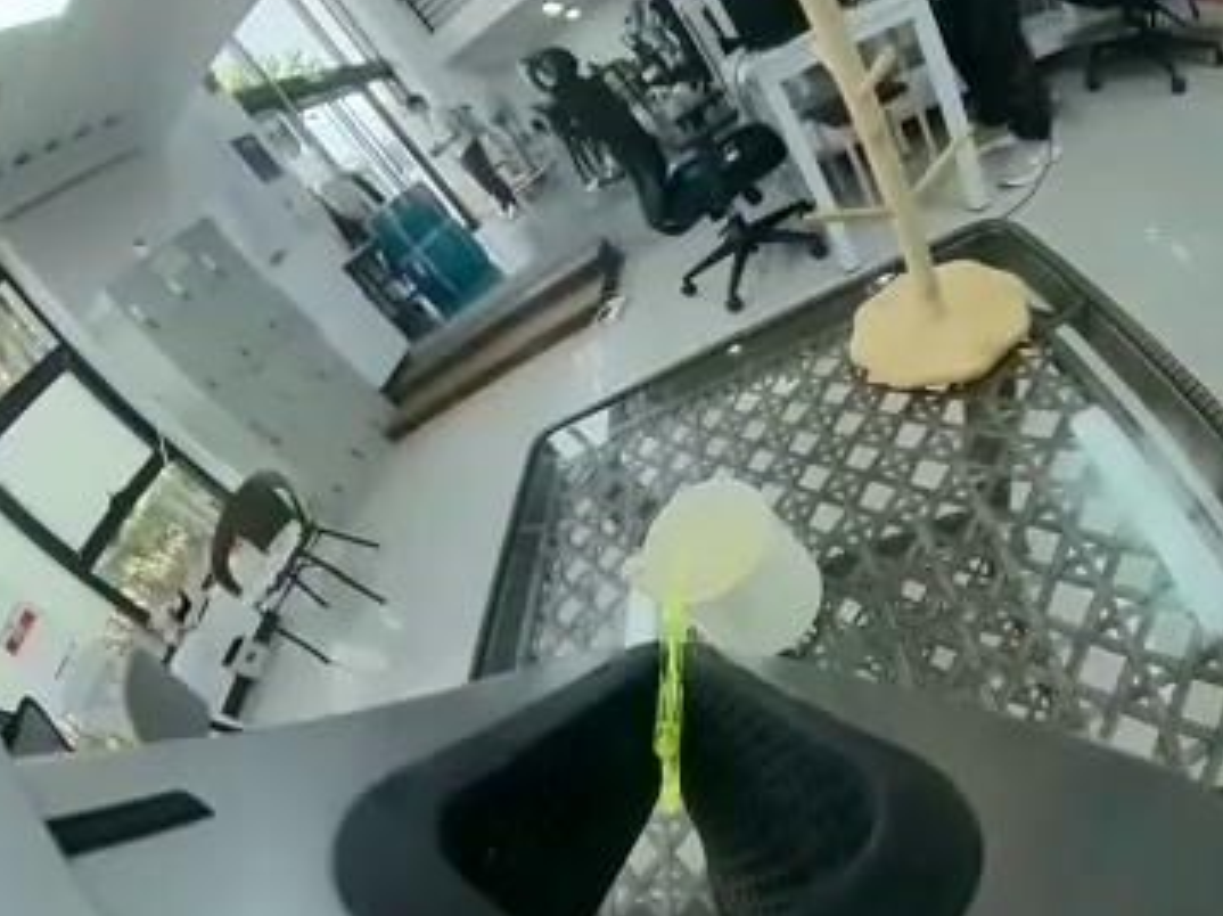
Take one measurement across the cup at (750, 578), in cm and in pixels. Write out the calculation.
Actual size ≈ 11.2 cm
Opposite edges: (659, 513), (812, 622)
Size in the image = √((812 − 659)² + (622 − 513)²) = 188 px
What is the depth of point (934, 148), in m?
1.714
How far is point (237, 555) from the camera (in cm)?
178.1
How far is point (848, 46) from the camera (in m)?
0.286
